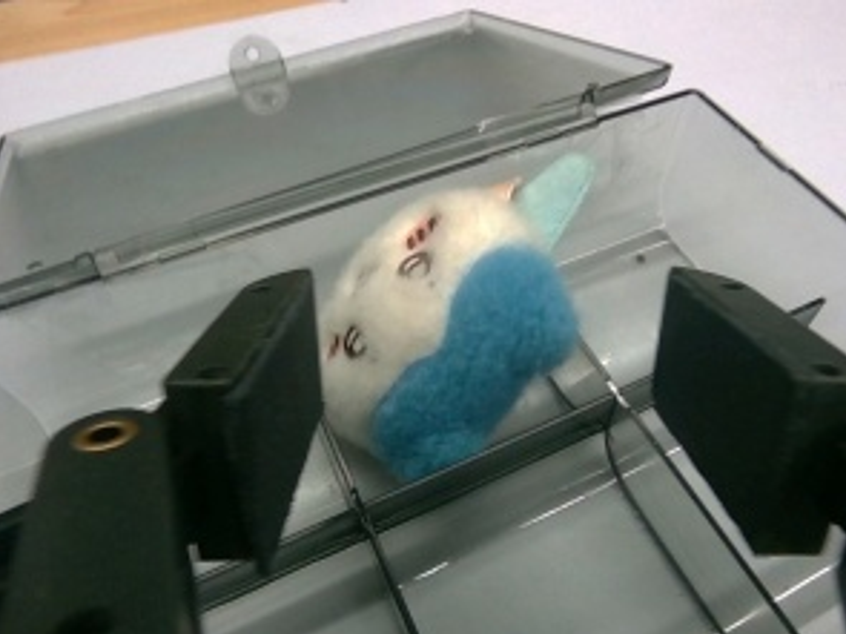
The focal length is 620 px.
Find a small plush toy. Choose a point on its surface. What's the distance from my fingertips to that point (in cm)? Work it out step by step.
Where the fingertips would meet: pixel (503, 355), depth ≈ 11.2 cm
Small plush toy: pixel (457, 331), depth ≈ 12.2 cm
Ahead = object depth − fingertip depth = 12.2 − 11.2 = 1.0 cm
Right of the fingertips ≈ -0.8 cm
Down from the fingertips ≈ -0.5 cm
Straight-line distance = √(ahead² + right² + down²) = √(1.0² + (-0.8)² + (-0.5)²) = 1.4 cm
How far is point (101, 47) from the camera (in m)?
0.261
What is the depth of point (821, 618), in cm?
13.1
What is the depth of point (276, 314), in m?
0.090
